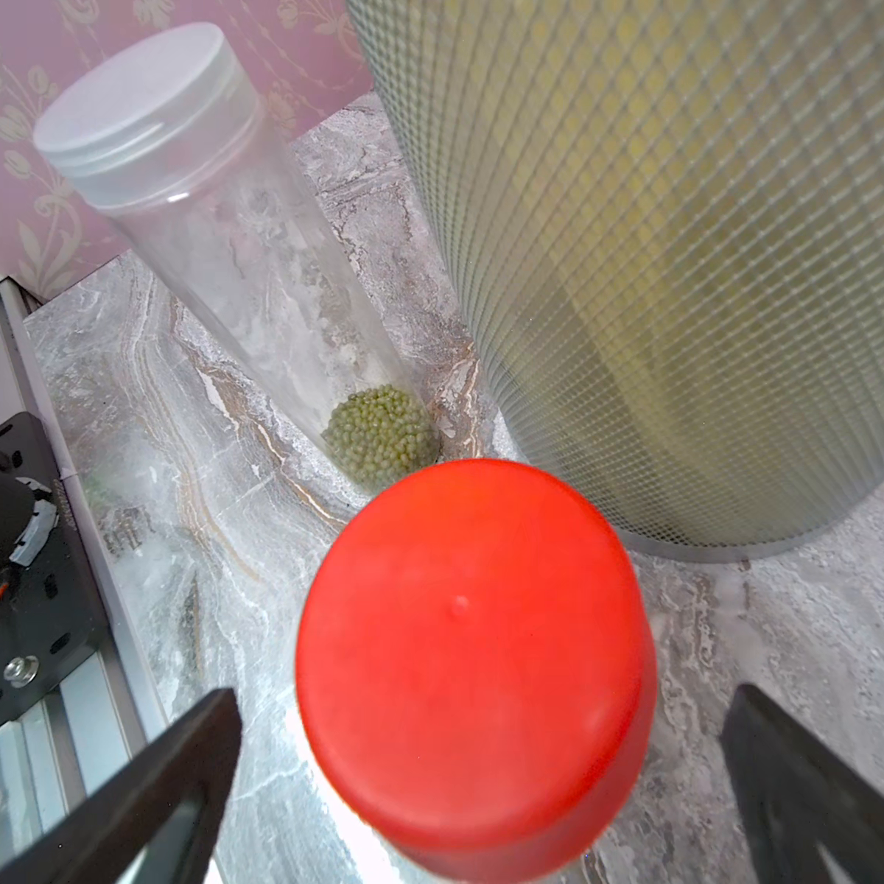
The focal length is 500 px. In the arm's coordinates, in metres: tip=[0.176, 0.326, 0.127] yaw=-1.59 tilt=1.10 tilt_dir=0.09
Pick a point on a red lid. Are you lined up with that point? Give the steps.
Red lid: pixel (475, 635)
Where the gripper would land, going straight down: (478, 716)
Offset right in the image ≈ 0.003 m
Offset up in the image ≈ 0.009 m
Image right, in the arm's axes = (cos(yaw), sin(yaw)) = (cos(-1.59), sin(-1.59)) = (-0.019, -1.000)
Image up, in the arm's axes = (-sin(yaw), cos(yaw)) = (1.000, -0.019)
Move = offset right * image right + offset up * image up = 0.003 * (-0.019, -1.000) + 0.009 * (1.000, -0.019) = (0.009, -0.003) m
Goal = tip + move = (0.176, 0.326) + (0.009, -0.003) = (0.185, 0.323) m
Length of the move = sqrt(0.009^2 + (-0.003)^2) = 0.009 m
Lined up (within 0.02 m)? 0.009 < 0.02, so yes
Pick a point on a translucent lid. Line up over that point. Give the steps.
Translucent lid: pixel (151, 108)
Where the gripper would land, going straight down: (478, 716)
Offset right in the image ≈ -0.067 m
Offset up in the image ≈ 0.115 m
Image right, in the arm's axes = (cos(yaw), sin(yaw)) = (cos(-1.59), sin(-1.59)) = (-0.019, -1.000)
Image up, in the arm's axes = (-sin(yaw), cos(yaw)) = (1.000, -0.019)
Move = offset right * image right + offset up * image up = -0.067 * (-0.019, -1.000) + 0.115 * (1.000, -0.019) = (0.116, 0.065) m
Goal = tip + move = (0.176, 0.326) + (0.116, 0.065) = (0.292, 0.391) m
Length of the move = sqrt(0.116^2 + 0.065^2) = 0.133 m
Lined up before moving (within 0.02 m)? 0.133 >= 0.02, so no
